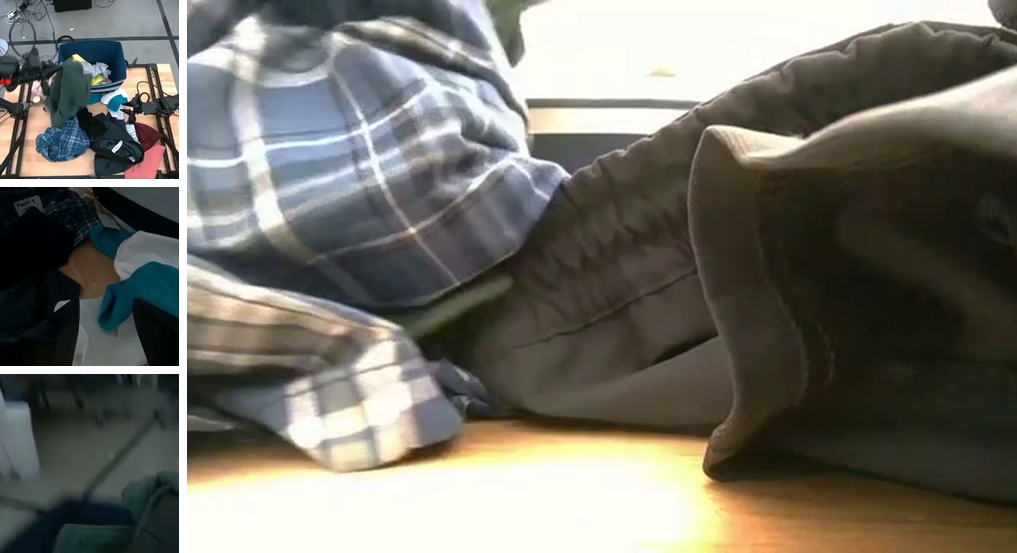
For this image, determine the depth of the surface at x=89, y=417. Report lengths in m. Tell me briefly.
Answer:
Somewhere near 3.85 m.
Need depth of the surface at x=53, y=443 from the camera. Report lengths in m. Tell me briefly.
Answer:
It's about 3.39 m away.
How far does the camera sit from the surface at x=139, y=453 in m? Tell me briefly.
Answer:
About 2.86 m from the camera.
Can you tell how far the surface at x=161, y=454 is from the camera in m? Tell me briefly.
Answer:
I'd estimate 2.75 m.
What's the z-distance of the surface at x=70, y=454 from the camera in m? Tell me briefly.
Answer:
About 3.10 m from the camera.
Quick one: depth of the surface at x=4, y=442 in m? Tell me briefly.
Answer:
Close to 2.75 m.
